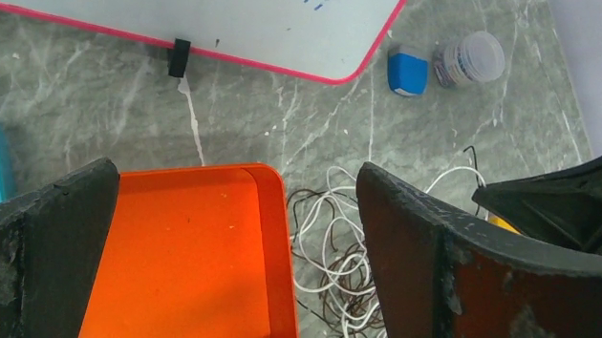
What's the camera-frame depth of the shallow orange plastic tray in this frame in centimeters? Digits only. 34.7
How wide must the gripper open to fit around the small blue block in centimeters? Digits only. 4.6
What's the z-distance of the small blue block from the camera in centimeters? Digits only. 46.3
